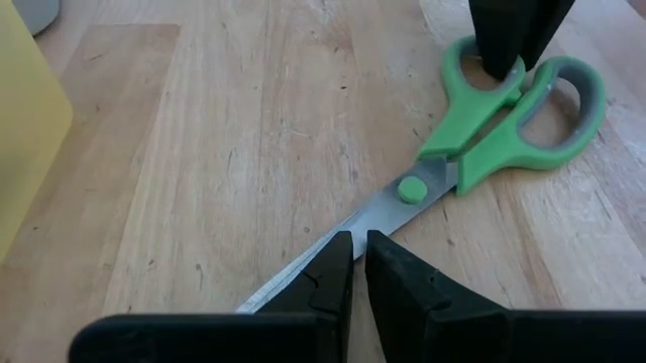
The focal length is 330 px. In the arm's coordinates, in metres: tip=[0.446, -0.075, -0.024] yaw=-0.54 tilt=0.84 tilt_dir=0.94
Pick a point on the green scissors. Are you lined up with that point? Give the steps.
Green scissors: pixel (447, 169)
Where the gripper would land if it went straight down: (355, 242)
Gap right in the image: about 0.033 m
Gap up in the image: about 0.025 m
Image right, in the arm's axes = (cos(yaw), sin(yaw)) = (cos(-0.54), sin(-0.54)) = (0.858, -0.514)
Image up, in the arm's axes = (-sin(yaw), cos(yaw)) = (0.514, 0.858)
Move = gap right * image right + gap up * image up = 0.033 * (0.858, -0.514) + 0.025 * (0.514, 0.858) = (0.041, 0.004) m
Target = tip + move = (0.446, -0.075) + (0.041, 0.004) = (0.487, -0.071) m
Distance to move = sqrt(0.041^2 + 0.004^2) = 0.041 m
Lined up (within 0.02 m)? 0.041 >= 0.02, so no
